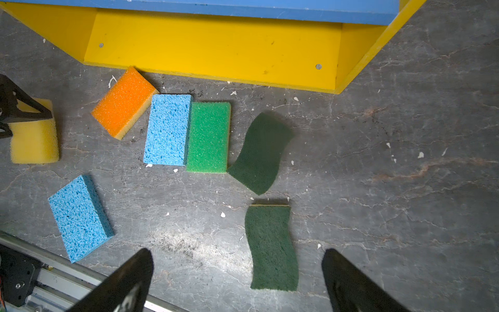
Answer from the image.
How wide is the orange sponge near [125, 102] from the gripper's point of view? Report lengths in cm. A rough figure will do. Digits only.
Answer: 8
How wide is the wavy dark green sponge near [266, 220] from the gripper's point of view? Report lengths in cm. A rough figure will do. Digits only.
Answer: 6
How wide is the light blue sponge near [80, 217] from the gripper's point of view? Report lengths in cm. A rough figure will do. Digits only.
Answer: 8
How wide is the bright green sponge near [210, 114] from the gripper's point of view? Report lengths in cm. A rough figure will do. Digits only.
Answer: 7
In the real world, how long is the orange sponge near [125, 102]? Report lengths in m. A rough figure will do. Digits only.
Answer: 0.11
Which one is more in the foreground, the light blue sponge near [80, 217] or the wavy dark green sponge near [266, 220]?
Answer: wavy dark green sponge
